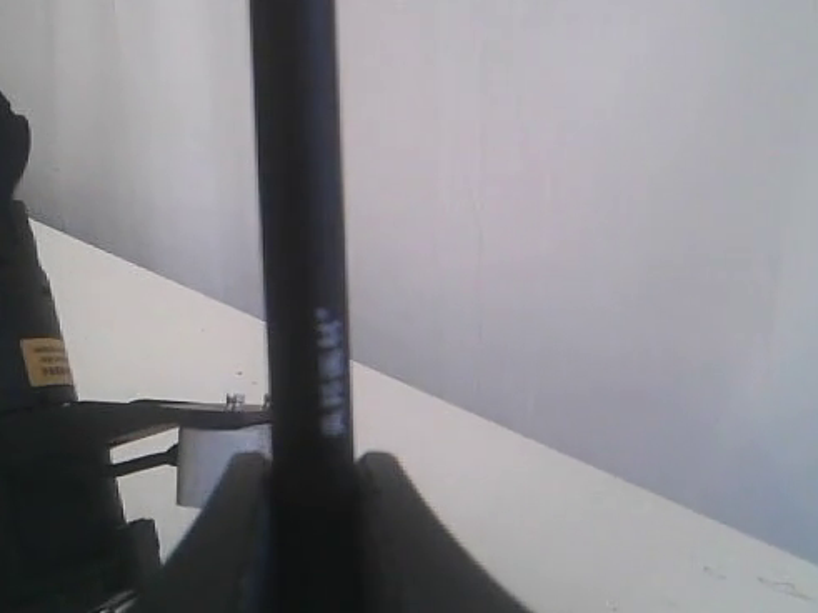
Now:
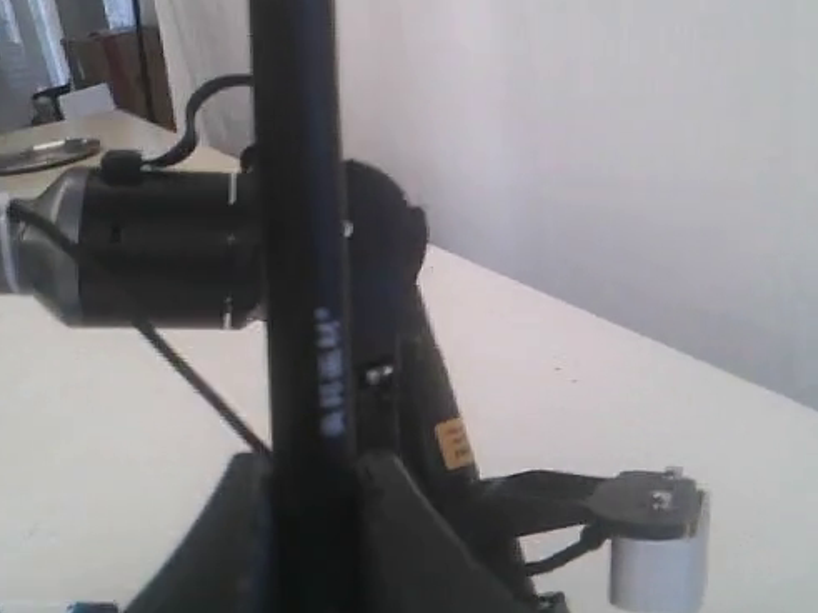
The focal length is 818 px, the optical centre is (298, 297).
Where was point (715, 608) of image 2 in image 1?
hidden
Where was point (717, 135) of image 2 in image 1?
[384, 163]
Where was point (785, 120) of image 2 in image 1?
[435, 149]
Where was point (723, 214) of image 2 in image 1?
[389, 235]
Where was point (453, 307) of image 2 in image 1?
[147, 319]
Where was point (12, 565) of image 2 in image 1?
out of view
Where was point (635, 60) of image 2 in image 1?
hidden
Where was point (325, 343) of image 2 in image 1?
moved
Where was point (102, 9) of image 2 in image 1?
out of view
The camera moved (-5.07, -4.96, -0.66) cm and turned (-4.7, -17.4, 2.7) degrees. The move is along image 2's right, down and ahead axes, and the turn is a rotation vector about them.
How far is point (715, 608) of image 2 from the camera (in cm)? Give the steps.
Match in image 1: hidden, so can't triangulate
Depth ≈ 38.1 cm
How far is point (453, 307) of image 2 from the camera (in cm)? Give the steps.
Match in image 1: (147, 319)
Lens distortion: small
With the camera's turn undone = (147, 319) rotated by (4.7, 17.4, -2.7) degrees = (397, 253)
Shift in x = 397 - 453 = -56 px
Pixels from centre = 397 - 298 = 99 px
Depth = (focal length × move right - pixels from centre × move ahead) / shift = (818 × (-5.07) - 99 × (-0.66)) / (-56) = (-4147.26 - (-65.34)) / (-56) = -4081.92 / (-56) = 72.9 cm
